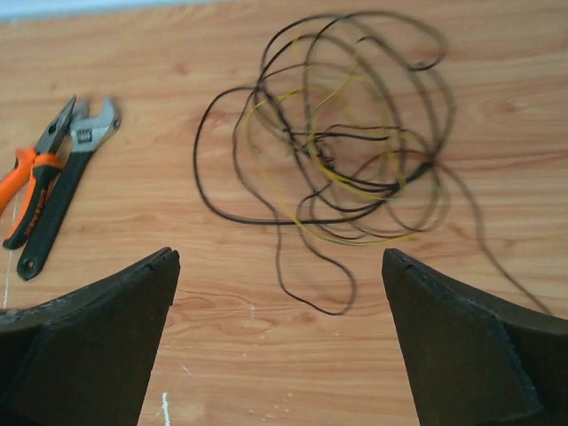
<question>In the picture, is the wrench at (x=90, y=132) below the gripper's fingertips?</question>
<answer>No.</answer>
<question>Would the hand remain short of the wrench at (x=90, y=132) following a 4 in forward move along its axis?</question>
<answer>Yes.</answer>
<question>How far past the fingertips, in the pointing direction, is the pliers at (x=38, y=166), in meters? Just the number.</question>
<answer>0.16</answer>
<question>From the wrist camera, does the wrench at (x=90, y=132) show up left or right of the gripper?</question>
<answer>left</answer>
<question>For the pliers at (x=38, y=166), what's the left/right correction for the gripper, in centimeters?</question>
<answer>23 to the left</answer>
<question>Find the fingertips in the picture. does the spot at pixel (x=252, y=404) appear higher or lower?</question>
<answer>Lower.</answer>
